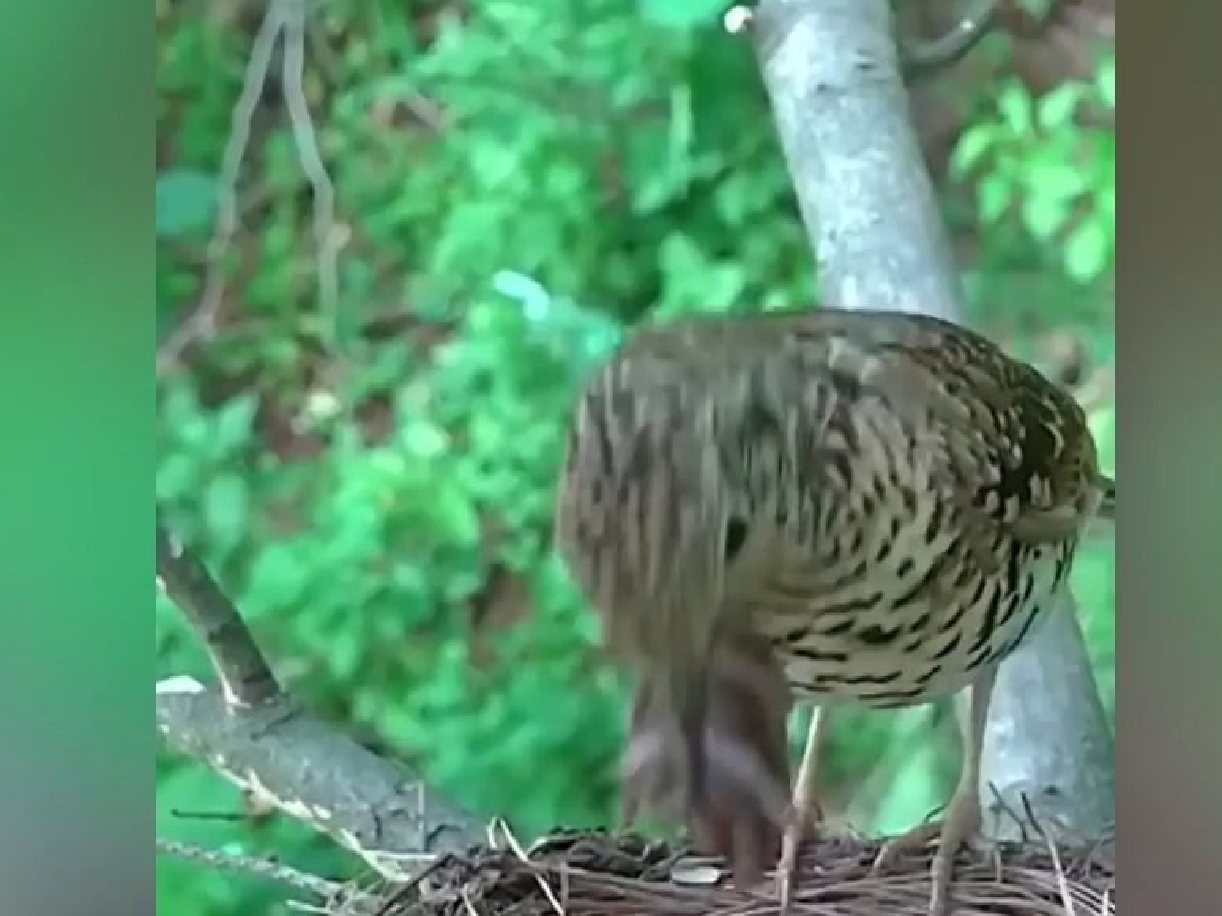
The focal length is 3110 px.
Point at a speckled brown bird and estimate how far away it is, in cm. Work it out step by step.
Location: (814, 546)
Edge pixels: (634, 814), (961, 328)
Size in the image = √((961 − 634)² + (814 − 328)²) = 586 px
True size ≈ 11.8 cm
Distance from the camera = focal length × true size ÷ size in the image = 3110 × 11.8 ÷ 586 = 62.6 cm
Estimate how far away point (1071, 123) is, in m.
0.605
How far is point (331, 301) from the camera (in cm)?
61.1
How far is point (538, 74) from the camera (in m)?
0.617
